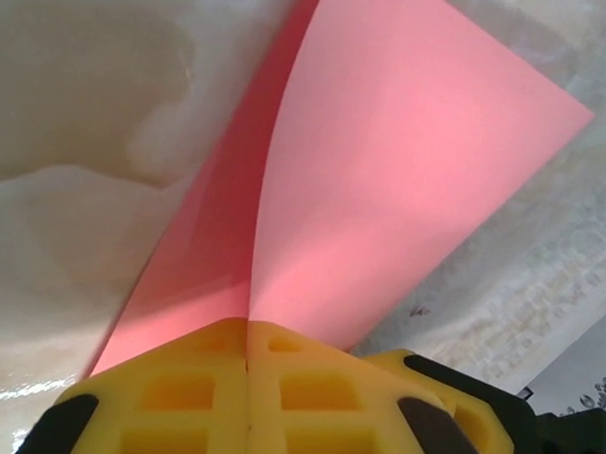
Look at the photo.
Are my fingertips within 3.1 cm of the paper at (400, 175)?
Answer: no
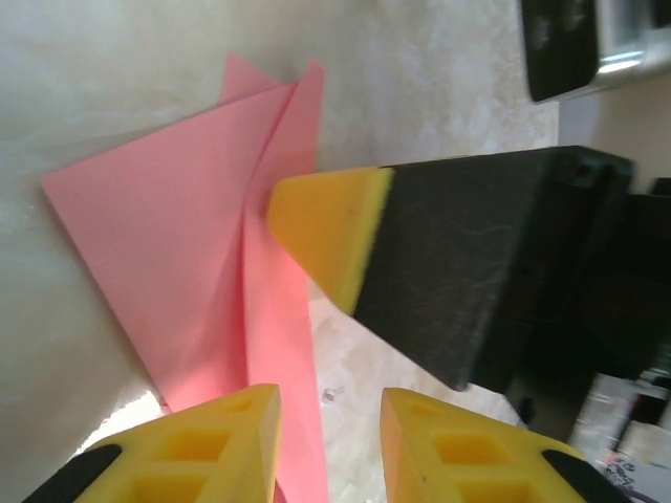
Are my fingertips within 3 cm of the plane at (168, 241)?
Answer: no
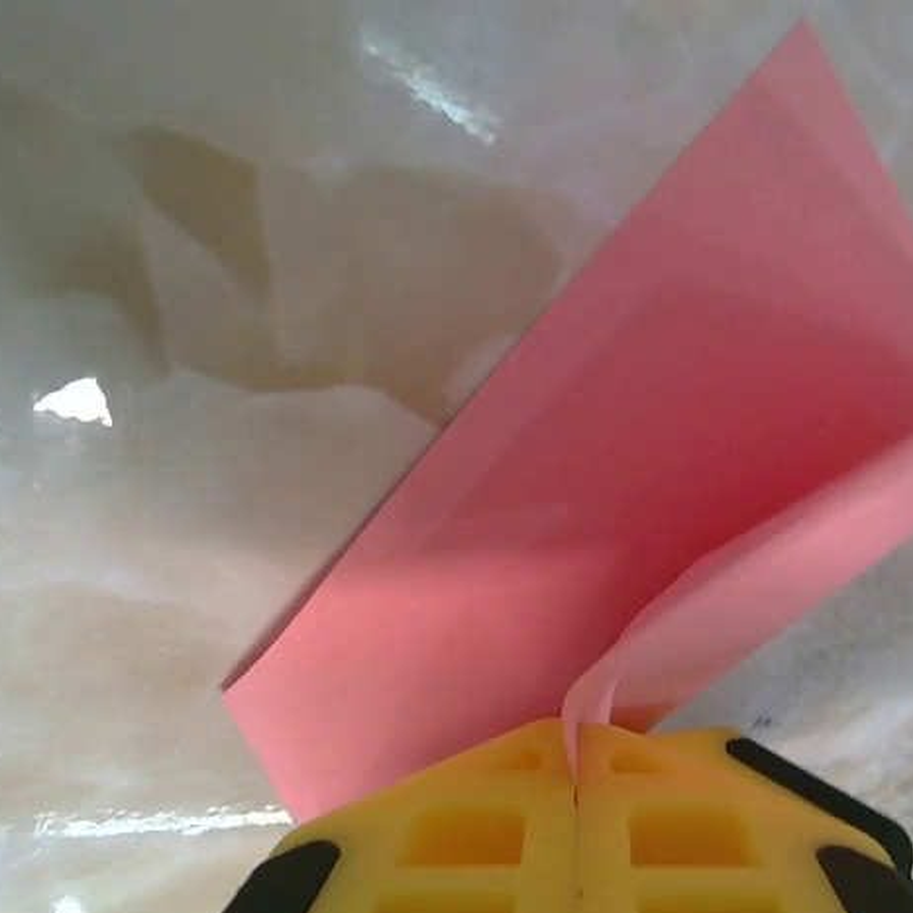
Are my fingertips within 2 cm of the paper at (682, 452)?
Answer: no
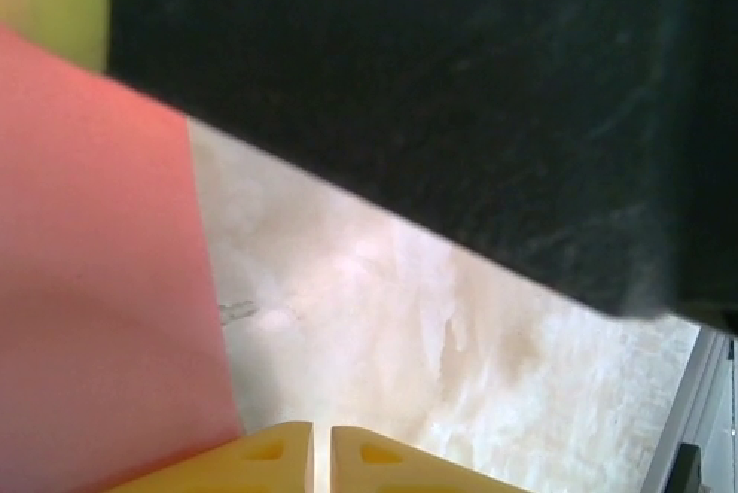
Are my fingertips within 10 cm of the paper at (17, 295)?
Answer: yes
